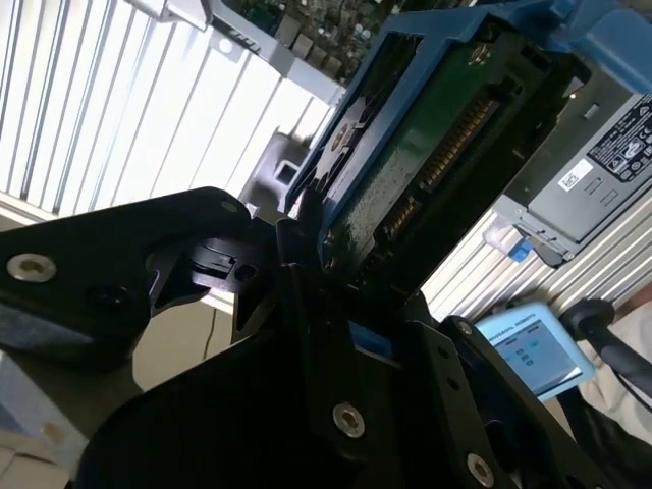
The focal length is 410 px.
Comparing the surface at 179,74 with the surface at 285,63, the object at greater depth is the surface at 179,74.
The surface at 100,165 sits 500 millimeters from the camera.
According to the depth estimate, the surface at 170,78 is 443 millimeters from the camera.
